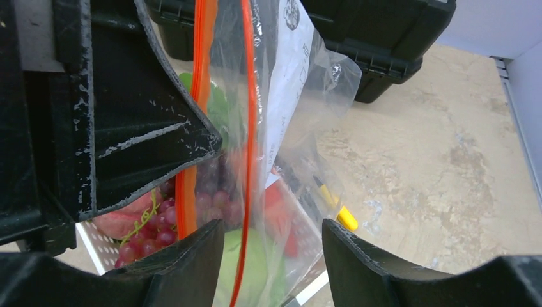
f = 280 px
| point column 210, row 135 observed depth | 14 cm. |
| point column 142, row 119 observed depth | 11 cm. |
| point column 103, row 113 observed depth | 9 cm. |
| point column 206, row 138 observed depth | 14 cm. |
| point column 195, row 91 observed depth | 14 cm. |
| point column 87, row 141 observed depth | 8 cm. |
